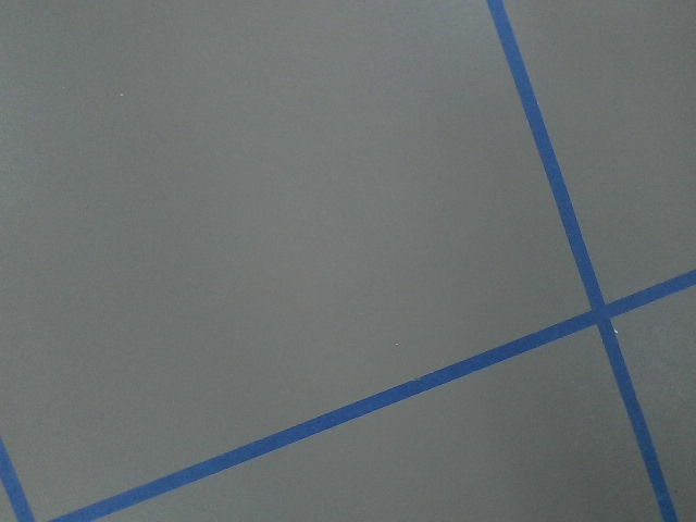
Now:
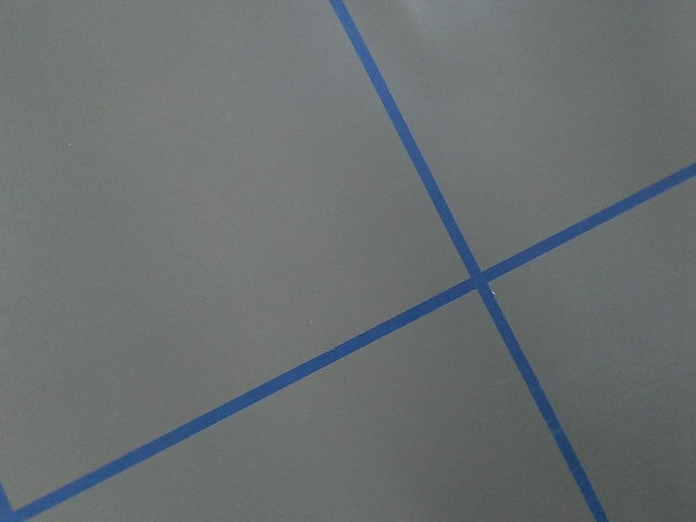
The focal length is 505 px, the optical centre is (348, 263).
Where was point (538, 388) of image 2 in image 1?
[650, 446]
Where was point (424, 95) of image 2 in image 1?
[567, 76]
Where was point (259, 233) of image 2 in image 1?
[346, 231]
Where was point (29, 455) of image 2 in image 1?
[58, 464]
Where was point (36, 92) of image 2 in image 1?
[84, 23]
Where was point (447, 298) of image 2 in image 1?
[561, 332]
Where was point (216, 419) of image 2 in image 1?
[277, 445]
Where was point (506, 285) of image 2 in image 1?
[632, 323]
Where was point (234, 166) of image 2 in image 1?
[323, 144]
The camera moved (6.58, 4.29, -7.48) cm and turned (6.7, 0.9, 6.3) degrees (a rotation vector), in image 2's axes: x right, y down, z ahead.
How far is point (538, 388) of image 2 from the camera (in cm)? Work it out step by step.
Match in image 1: (650, 446)
Lens distortion: small
With the camera's turn undone = (650, 446) rotated by (-6.7, -0.9, -6.3) degrees = (675, 478)
Disparity in x = 675 − 538 = 137 px
Pixels from centre = 675 − 348 = 327 px
Depth = (focal length × move right − pixels from centre × move ahead) ÷ disparity = (505 × 6.58 − 327 × (-7.48)) ÷ 137 = (3322.9 − (-2445.96)) ÷ 137 = 5768.86 ÷ 137 = 42.1 cm
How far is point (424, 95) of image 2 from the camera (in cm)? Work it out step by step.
Match in image 1: (567, 76)
Lens distortion: small
With the camera's turn undone = (567, 76) rotated by (-6.7, -0.9, -6.3) degrees = (532, 120)
Disparity in x = 532 − 424 = 108 px
Pixels from centre = 532 − 348 = 184 px
Depth = (focal length × move right − pixels from centre × move ahead) ÷ disparity = (505 × 6.58 − 184 × (-7.48)) ÷ 108 = (3322.9 − (-1376.32)) ÷ 108 = 4699.22 ÷ 108 = 43.5 cm
